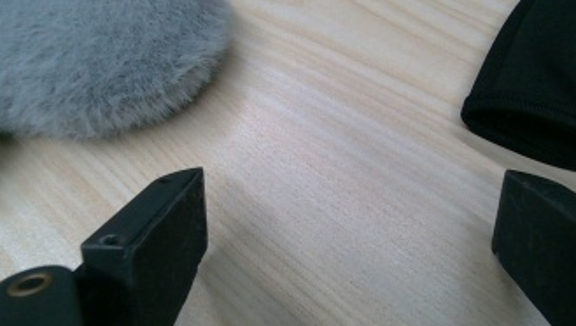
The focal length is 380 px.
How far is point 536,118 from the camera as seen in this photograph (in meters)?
0.10

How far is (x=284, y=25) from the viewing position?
15.0cm

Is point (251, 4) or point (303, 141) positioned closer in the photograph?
point (303, 141)

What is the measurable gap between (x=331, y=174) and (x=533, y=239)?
2.27 inches

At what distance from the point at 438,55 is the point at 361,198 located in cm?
6.5

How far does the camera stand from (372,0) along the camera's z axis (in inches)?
6.01

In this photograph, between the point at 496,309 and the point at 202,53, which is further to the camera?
the point at 202,53

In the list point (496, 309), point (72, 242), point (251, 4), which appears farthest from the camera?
point (251, 4)

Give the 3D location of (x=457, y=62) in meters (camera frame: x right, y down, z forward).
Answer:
(0.061, -0.036, 0.133)

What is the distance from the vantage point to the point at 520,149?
0.364 feet

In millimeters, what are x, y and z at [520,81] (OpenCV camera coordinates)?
(68, -24, 107)

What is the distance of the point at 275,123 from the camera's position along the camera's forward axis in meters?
0.13

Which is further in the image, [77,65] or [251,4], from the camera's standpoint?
[251,4]

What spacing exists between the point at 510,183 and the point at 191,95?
9.9 centimetres

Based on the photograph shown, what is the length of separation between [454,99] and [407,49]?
1.06 inches

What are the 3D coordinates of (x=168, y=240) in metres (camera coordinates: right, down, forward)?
(-0.022, 0.014, 0.072)

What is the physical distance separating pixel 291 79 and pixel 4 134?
10.0 centimetres

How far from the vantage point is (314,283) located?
100mm

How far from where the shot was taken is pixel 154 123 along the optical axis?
13.1 centimetres

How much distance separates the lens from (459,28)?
14.1cm

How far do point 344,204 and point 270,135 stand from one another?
33mm

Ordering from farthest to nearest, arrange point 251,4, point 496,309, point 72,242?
point 251,4, point 72,242, point 496,309

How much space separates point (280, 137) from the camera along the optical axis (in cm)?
12.4
